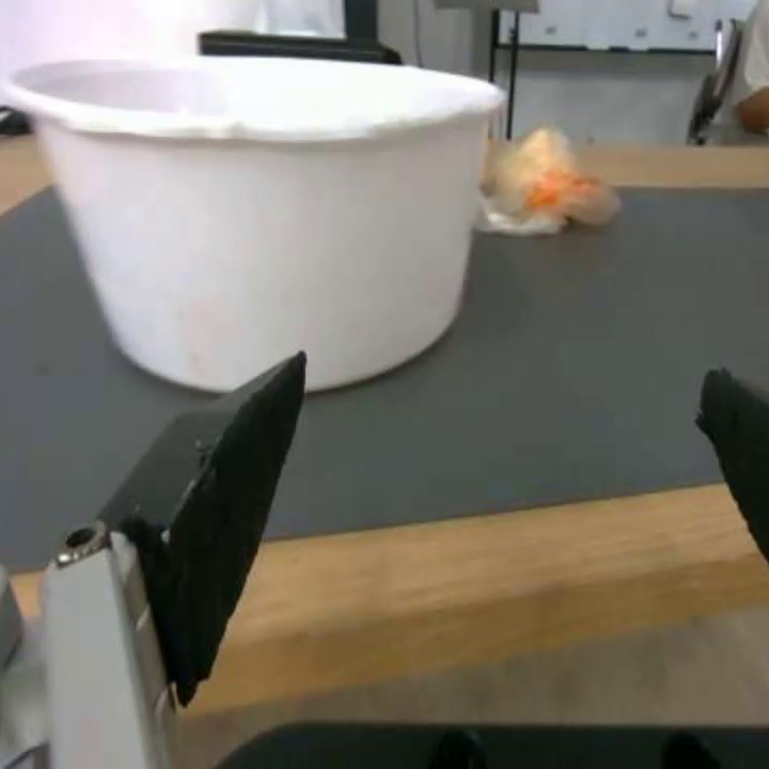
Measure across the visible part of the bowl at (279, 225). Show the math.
True size ≈ 18.6 cm
Opposite edges: (69, 219), (472, 231)
Size in the image = √((472 - 69)² + (231 - 219)²) = 403 px
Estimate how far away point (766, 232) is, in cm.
48.8
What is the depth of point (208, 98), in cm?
34.5
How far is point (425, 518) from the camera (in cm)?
18.9
